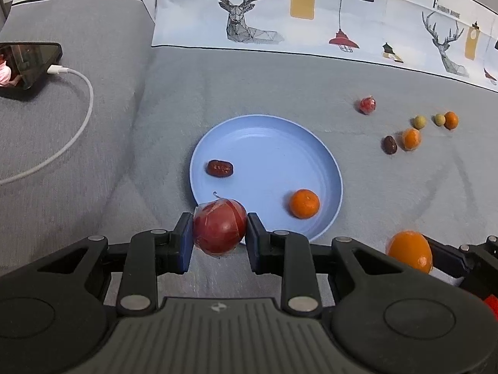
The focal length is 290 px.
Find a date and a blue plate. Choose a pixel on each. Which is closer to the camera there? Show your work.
Date: at (220, 168), depth ≈ 35.2 cm
Blue plate: at (263, 139), depth ≈ 39.8 cm
Comparison: 35.2 < 39.8
Closer to the camera: date
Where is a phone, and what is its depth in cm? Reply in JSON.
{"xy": [4, 69], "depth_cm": 22.2}
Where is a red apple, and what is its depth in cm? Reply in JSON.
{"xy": [218, 227], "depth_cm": 13.4}
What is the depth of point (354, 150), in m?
0.409
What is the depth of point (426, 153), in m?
0.415
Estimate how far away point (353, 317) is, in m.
0.052
